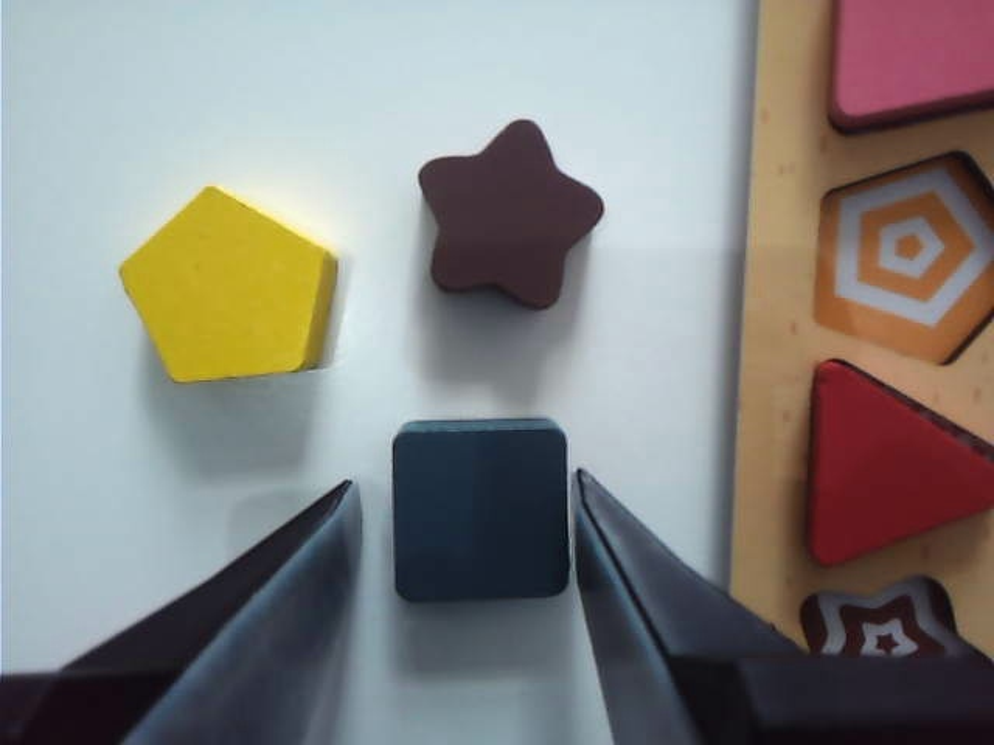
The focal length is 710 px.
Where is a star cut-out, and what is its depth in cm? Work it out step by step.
Location: (513, 213)
Opposite edges: (432, 260), (588, 187)
Apparent size = sqrt((588 - 432)^2 + (260 - 187)^2) = 172 px
Actual size ≈ 3.1 cm
Distance from the camera = focal length * actual size / apparent size = 710 * 3.1 / 172 = 12.8 cm
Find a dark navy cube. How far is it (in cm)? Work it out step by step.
Location: (482, 534)
Opposite edges: (478, 421), (482, 598)
Apparent size = sqrt((482 - 478)^2 + (598 - 421)^2) = 177 px
Actual size ≈ 3.3 cm
Distance from the camera = focal length * actual size / apparent size = 710 * 3.3 / 177 = 13.2 cm
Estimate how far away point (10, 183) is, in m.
0.140
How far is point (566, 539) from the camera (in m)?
0.130
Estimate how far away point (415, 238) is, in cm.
13.8
